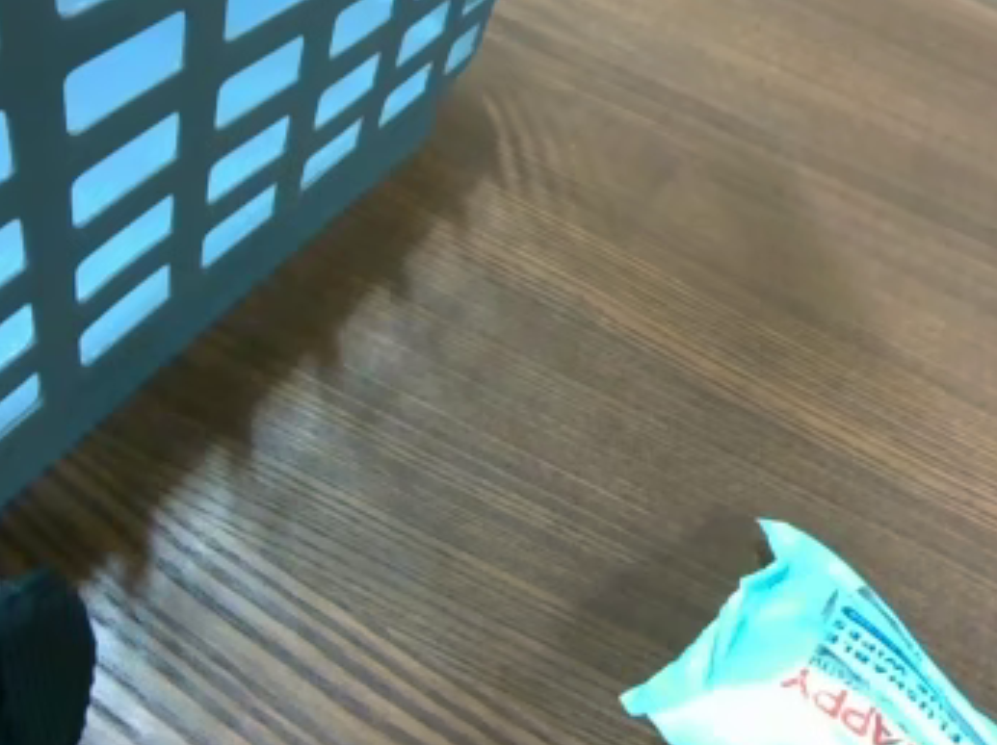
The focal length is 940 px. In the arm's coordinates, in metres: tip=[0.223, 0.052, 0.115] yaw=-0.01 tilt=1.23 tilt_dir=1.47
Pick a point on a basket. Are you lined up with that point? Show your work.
Basket: at (186, 12)
Going straight down, the gripper lands: below the picture
Error right in the picture ≈ -0.065 m
Error up in the picture ≈ 0.099 m
Picture right, in the arm's axes = (cos(yaw), sin(yaw)) = (cos(-0.01), sin(-0.01)) = (1.000, -0.010)
Picture up, in the arm's axes = (-sin(yaw), cos(yaw)) = (0.010, 1.000)
Move = error right · picture right + error up · picture up = -0.065 · (1.000, -0.010) + 0.099 · (0.010, 1.000) = (-0.064, 0.100) m
New position = tip + move = (0.223, 0.052) + (-0.064, 0.100) = (0.159, 0.152) m
Length of the move = √((-0.064)² + 0.100²) = 0.119 m
Lined up (within 0.02 m)? 0.119 ≥ 0.02, so no
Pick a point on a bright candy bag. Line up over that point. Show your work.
Bright candy bag: at (810, 708)
Going straight down, the gripper lands: below the picture
Error right in the picture ≈ 0.072 m
Error up in the picture ≈ 0.028 m
Picture right, in the arm's axes = (cos(yaw), sin(yaw)) = (cos(-0.01), sin(-0.01)) = (1.000, -0.010)
Picture up, in the arm's axes = (-sin(yaw), cos(yaw)) = (0.010, 1.000)
Move = error right · picture right + error up · picture up = 0.072 · (1.000, -0.010) + 0.028 · (0.010, 1.000) = (0.072, 0.027) m
New position = tip + move = (0.223, 0.052) + (0.072, 0.027) = (0.295, 0.079) m
Length of the move = √(0.072² + 0.027²) = 0.077 m
Lined up already (within 0.02 m)? 0.077 ≥ 0.02, so no
